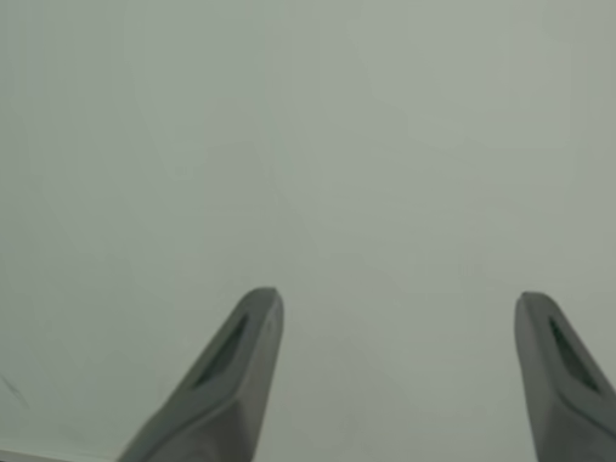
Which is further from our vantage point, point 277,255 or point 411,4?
point 277,255

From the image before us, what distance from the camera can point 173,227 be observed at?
0.71 m

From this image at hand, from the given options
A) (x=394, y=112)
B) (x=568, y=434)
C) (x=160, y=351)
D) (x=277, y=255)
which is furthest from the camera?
(x=160, y=351)

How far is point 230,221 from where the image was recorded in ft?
2.23

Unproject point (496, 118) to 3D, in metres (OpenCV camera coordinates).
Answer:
(0.170, -0.103, 0.527)

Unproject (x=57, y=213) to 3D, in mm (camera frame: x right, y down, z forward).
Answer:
(-298, -19, 777)

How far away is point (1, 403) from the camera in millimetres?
947

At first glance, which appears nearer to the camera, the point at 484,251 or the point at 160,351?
the point at 484,251

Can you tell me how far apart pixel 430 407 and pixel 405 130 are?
1.020ft

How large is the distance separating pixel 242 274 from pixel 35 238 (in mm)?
288

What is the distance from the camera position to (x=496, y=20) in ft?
1.65

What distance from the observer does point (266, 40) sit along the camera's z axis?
59.7 cm

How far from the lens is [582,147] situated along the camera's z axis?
0.50 metres

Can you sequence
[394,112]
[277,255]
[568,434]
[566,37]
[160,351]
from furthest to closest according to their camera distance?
[160,351], [277,255], [394,112], [566,37], [568,434]

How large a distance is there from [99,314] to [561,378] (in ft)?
2.58

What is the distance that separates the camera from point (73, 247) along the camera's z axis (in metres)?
0.79

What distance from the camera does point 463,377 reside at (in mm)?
621

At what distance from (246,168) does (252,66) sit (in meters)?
0.10

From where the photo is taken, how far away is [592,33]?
474 mm

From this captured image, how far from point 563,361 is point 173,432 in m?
0.06

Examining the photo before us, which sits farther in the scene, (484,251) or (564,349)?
(484,251)

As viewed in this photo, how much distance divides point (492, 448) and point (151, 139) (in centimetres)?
51.0

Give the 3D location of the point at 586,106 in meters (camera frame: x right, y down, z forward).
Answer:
(0.240, -0.110, 0.492)
